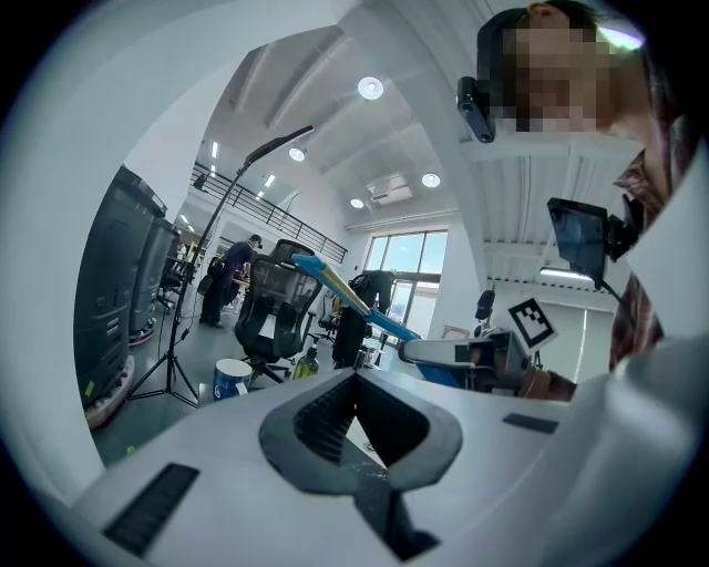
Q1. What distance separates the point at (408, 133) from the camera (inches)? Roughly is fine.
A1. About 142 inches.

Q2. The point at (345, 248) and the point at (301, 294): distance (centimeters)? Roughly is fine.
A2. Looks like 681 centimeters.

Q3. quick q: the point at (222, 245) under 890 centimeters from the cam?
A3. Yes

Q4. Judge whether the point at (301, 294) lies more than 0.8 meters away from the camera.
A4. Yes

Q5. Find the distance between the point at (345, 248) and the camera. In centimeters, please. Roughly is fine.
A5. Somewhere near 773 centimeters.

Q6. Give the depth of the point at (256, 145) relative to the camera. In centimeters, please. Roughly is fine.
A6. I'd say 439 centimeters.

